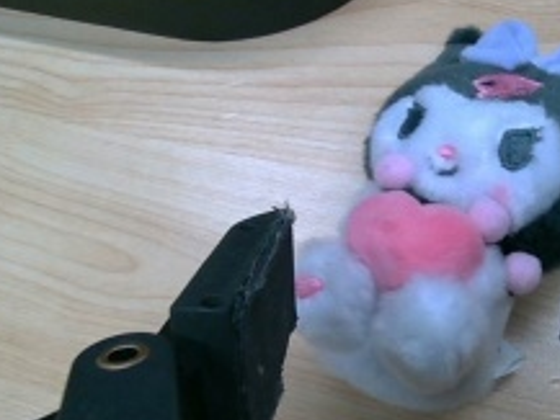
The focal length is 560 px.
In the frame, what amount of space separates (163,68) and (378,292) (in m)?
0.146

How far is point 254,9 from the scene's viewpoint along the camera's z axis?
0.713ft

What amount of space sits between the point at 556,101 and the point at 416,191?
0.138 ft

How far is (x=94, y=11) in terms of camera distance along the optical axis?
0.243m

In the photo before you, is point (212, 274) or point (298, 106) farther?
point (298, 106)

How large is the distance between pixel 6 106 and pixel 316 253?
163 mm

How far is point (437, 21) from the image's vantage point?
0.705 feet

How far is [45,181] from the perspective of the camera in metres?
0.216

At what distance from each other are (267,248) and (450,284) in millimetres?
48

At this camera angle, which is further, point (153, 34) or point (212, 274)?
point (153, 34)

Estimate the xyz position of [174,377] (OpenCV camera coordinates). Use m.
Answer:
(-0.012, 0.019, 0.067)

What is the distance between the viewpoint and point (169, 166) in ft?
0.682

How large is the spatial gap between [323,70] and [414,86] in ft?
0.217

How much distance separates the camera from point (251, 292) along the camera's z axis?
0.079 m

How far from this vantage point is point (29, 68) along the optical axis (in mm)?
247

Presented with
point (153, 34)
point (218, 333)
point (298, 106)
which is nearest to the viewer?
point (218, 333)

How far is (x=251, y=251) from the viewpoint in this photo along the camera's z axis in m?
0.089

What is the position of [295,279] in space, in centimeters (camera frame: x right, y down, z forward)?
(0.4, 1.6, 12.6)

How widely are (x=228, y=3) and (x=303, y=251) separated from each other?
0.121m

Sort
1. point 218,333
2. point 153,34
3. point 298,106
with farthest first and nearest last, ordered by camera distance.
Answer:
point 153,34, point 298,106, point 218,333

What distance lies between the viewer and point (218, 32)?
0.748 ft

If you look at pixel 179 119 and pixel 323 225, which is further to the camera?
pixel 179 119

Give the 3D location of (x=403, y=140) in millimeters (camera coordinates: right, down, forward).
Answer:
(33, -19, 147)
